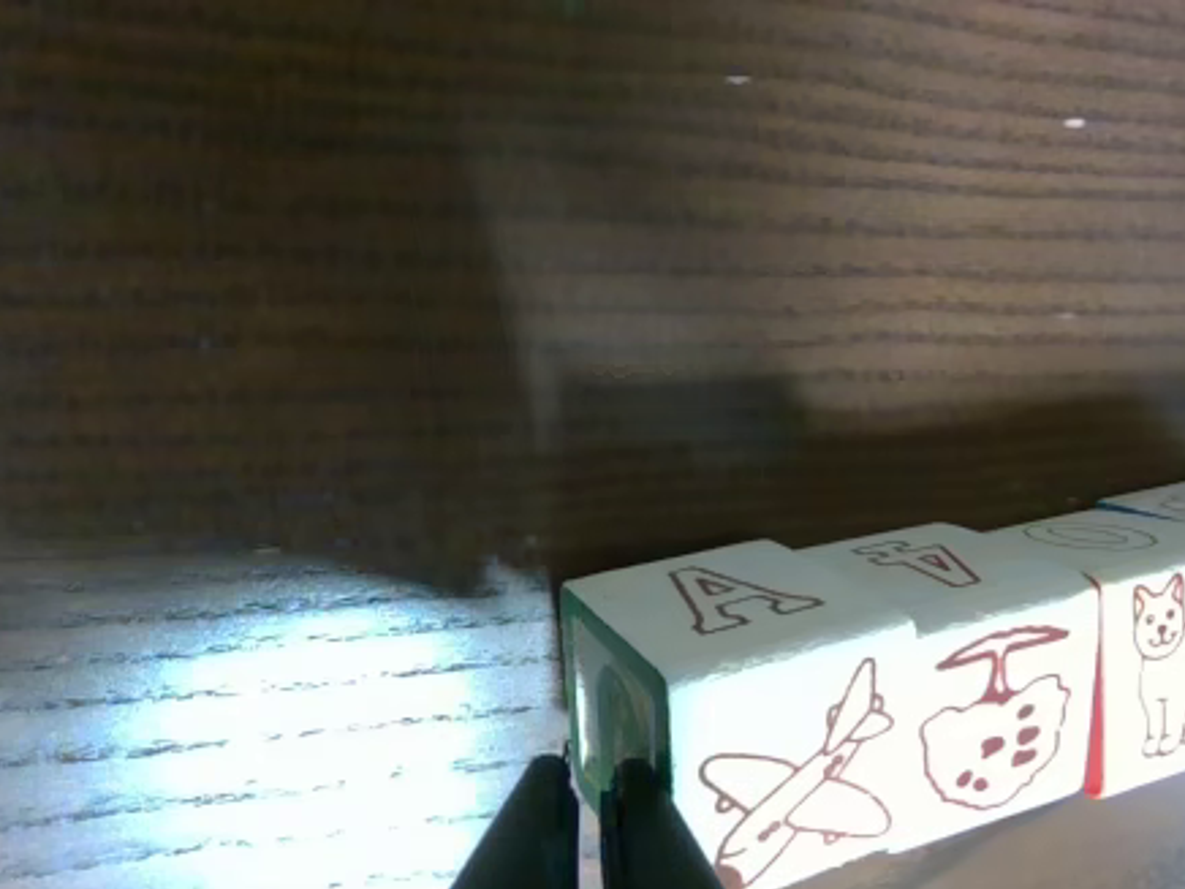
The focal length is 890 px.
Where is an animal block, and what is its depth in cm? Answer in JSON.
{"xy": [727, 648], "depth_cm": 9.2}
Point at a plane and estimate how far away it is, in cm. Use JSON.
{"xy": [792, 800], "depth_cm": 9.5}
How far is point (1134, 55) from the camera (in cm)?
11.5
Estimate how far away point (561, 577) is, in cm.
11.4
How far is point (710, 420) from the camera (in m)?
0.113
